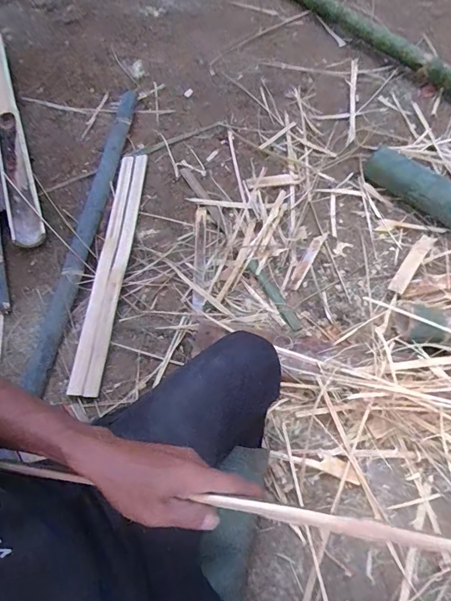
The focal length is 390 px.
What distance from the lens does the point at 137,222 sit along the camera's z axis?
3.033ft

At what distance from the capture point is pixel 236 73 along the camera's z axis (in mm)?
1186

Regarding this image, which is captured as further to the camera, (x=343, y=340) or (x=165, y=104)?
(x=165, y=104)

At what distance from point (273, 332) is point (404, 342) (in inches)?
9.64

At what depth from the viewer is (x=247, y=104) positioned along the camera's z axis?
1092 mm

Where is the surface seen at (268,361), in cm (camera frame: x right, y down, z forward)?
(6.5, 9.3, 60.2)

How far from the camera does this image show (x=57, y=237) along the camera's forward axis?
92.0 cm

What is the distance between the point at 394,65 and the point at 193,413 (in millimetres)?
1190

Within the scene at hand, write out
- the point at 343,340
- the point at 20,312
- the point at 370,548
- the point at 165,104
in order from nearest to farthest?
the point at 370,548 < the point at 343,340 < the point at 20,312 < the point at 165,104

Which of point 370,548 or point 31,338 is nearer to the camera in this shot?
point 370,548

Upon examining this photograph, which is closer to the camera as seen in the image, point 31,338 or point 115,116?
point 31,338

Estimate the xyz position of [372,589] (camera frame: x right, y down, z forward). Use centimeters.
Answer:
(22.9, 45.3, 62.9)

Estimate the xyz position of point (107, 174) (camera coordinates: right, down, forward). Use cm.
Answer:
(-30.6, -32.6, 100.0)

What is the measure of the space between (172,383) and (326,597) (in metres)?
0.421

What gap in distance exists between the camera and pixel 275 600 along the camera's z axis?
627mm

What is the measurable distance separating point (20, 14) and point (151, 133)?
1148mm

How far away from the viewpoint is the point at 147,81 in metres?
1.118

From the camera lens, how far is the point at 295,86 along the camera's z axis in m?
1.158

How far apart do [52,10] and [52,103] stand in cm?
59.9

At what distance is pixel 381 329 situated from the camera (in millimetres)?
792

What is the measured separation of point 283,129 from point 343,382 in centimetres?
68.8

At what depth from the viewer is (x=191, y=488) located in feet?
1.100

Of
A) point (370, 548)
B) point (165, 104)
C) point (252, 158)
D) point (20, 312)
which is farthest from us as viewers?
point (165, 104)
